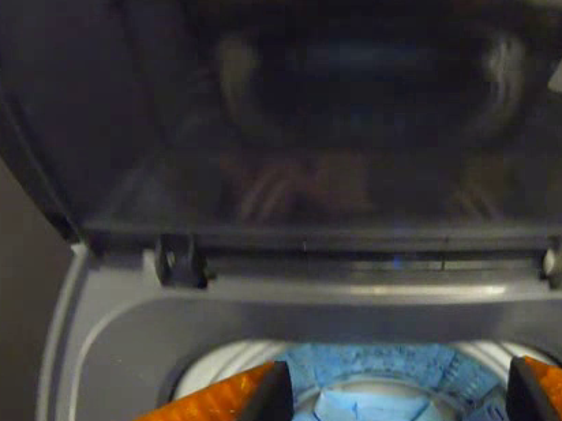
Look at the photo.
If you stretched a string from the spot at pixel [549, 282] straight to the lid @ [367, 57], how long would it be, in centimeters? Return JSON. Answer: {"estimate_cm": 19.1}
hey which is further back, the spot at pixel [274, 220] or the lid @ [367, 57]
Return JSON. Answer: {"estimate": "spot at pixel [274, 220]"}
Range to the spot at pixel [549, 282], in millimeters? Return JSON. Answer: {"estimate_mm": 235}
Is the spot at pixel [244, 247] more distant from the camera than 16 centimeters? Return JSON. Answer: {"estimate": true}
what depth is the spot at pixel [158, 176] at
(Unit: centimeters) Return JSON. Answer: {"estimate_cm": 23.3}
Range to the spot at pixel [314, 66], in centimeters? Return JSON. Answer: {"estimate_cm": 17.3}
